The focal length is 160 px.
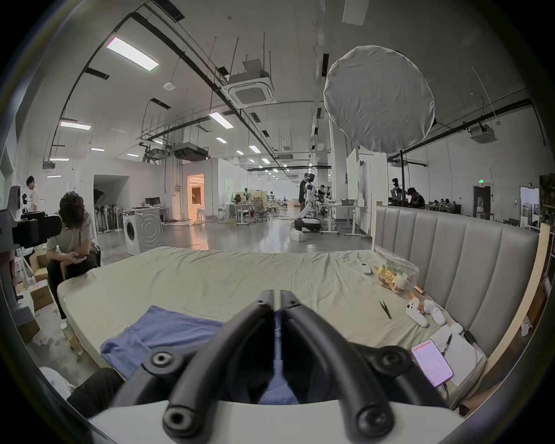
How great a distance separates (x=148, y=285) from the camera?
622 mm

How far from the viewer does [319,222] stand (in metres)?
4.126

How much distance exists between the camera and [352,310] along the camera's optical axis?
0.503 metres

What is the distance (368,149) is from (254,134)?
19.420ft

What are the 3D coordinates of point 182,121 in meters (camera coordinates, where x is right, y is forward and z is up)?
(-4.341, 5.727, 4.595)

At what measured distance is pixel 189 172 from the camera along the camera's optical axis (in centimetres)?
705.9

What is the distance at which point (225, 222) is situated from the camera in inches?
247.07

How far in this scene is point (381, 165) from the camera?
2410 mm

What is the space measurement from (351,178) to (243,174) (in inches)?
211.17

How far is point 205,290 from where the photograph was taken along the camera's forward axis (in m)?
0.657

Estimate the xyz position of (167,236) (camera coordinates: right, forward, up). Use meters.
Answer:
(-3.202, 4.061, -0.421)

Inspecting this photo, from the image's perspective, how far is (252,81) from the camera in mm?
2384

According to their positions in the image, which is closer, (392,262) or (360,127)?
(392,262)

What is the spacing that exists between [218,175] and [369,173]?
20.053 ft

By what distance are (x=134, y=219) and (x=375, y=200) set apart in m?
4.398

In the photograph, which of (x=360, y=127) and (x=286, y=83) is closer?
(x=360, y=127)

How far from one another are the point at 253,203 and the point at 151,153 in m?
5.343

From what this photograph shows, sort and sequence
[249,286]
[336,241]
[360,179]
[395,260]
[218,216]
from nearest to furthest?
[395,260] → [249,286] → [336,241] → [360,179] → [218,216]

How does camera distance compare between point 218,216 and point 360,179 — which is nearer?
point 360,179

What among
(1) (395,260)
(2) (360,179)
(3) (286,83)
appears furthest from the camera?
(3) (286,83)

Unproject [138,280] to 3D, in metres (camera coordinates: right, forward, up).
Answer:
(-0.775, 0.657, -0.324)

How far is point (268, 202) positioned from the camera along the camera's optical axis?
7.341 meters

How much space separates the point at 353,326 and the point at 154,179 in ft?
28.355
